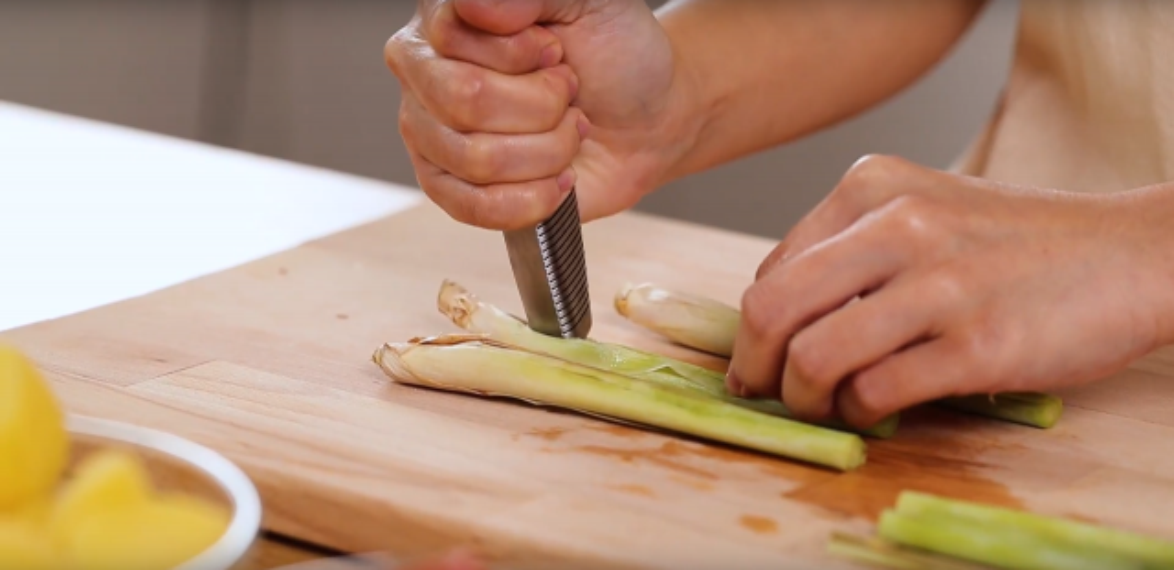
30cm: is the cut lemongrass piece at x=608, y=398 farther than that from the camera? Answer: yep
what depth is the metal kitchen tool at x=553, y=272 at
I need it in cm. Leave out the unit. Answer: 79.0
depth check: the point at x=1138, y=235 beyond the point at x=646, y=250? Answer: nope
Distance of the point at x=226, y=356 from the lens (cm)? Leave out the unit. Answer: 76.2
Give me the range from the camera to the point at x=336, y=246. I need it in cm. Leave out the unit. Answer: 92.4
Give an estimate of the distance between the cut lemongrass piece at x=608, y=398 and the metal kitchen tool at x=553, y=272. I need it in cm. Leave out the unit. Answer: 9.3
